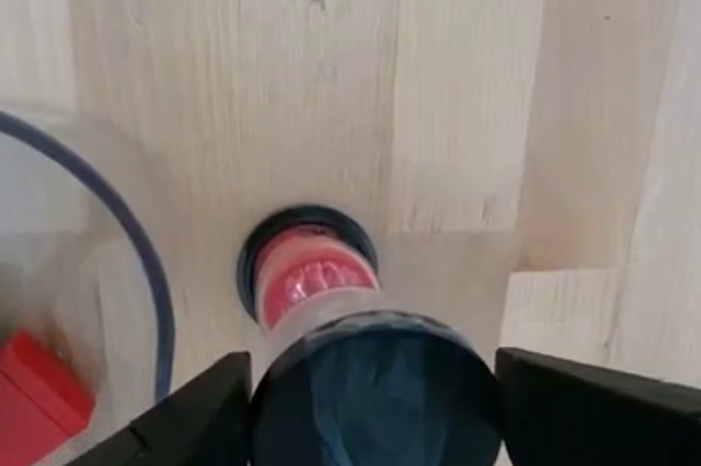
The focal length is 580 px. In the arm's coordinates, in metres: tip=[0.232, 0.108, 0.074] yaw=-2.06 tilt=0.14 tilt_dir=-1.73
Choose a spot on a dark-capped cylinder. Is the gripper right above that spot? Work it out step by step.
Dark-capped cylinder: pixel (374, 429)
Spot straight below the gripper: (381, 381)
Offset right in the picture: about -0.005 m
Offset up in the picture: about -0.001 m
Picture right, in the arm's axes = (cos(yaw), sin(yaw)) = (cos(-2.06), sin(-2.06)) = (-0.470, -0.883)
Picture up, in the arm's axes = (-sin(yaw), cos(yaw)) = (0.883, -0.470)
Move = offset right * picture right + offset up * picture up = -0.005 * (-0.470, -0.883) + (-0.001) * (0.883, -0.470) = (0.001, 0.005) m
Goal = tip + move = (0.232, 0.108) + (0.001, 0.005) = (0.233, 0.113) m
Length of the move = sqrt(0.001^2 + 0.005^2) = 0.005 m
Lined up (within 0.02 m)? 0.005 < 0.02, so yes
